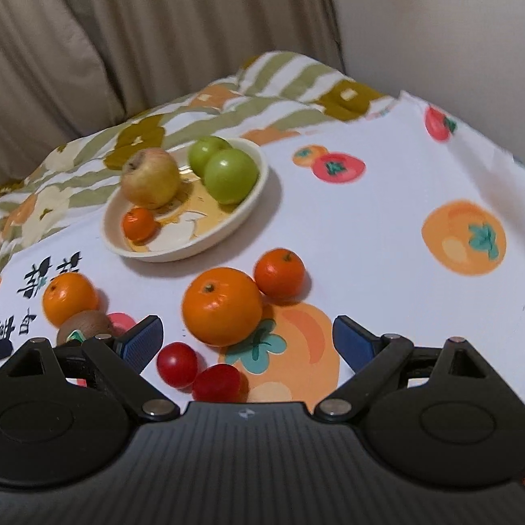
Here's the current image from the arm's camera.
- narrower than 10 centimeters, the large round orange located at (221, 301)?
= yes
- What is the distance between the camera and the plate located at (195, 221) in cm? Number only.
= 31.6
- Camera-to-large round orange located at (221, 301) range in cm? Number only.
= 19.7
